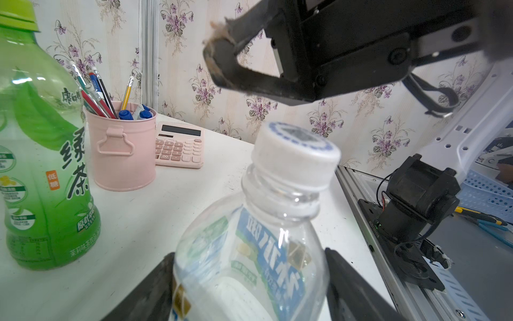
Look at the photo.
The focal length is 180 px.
<question>Adding atmospheric haze in post, where far objects fade toward gray, which of the pink pen cup @ 121,139 or the green bottle @ 52,215 would fade more toward gray?</question>
<answer>the pink pen cup</answer>
<question>Should an alarm that triggers when the pink pen cup @ 121,139 is right of the gripper in the camera view stay silent?</question>
<answer>yes</answer>
<question>Which of the green bottle @ 52,215 or the calculator @ 180,138 leaves more empty space between itself and the bottom of the image?</question>
<answer>the calculator</answer>
<question>Leaving out the nearer of the green bottle @ 52,215 and the pink pen cup @ 121,139 to the camera, is the green bottle @ 52,215 the one left?</question>
<answer>no</answer>
<question>Ranked by vertical place in the image, with rank 1 nearest the top edge, which of the calculator @ 180,138 or the green bottle @ 52,215 has the higher-numbered rank?</question>
<answer>the green bottle</answer>
